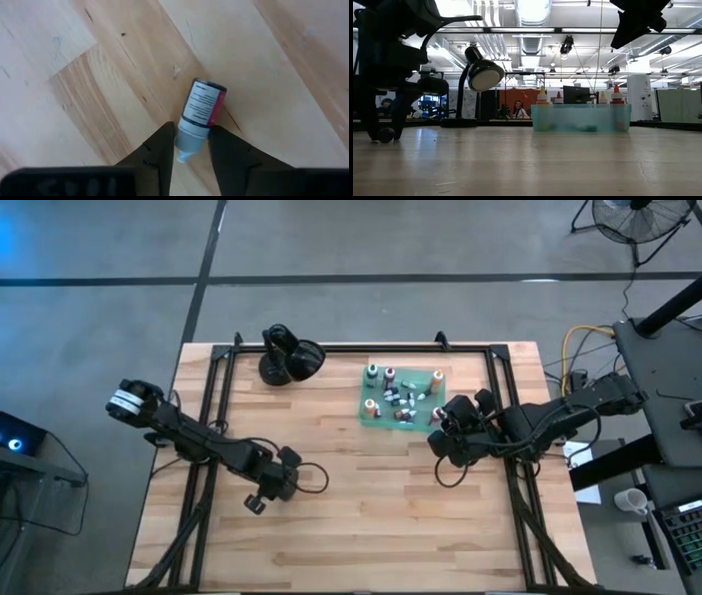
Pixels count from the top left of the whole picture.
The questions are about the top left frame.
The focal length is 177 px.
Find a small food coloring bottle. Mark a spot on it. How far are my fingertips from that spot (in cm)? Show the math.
Where the fingertips would meet: pixel (192, 130), depth ≈ 11.0 cm
Small food coloring bottle: pixel (201, 111), depth ≈ 8.9 cm
Forward = object depth − fingertip depth = 8.9 − 11.0 = -2.1 cm
Right of the fingertips ≈ 0.3 cm
Down from the fingertips ≈ -1.3 cm
Total distance = √(forward² + right² + down²) = √((-2.1)² + 0.3² + (-1.3)²) = 2.5 cm
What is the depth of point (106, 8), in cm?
10.4
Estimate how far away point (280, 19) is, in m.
0.10
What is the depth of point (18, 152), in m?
0.11
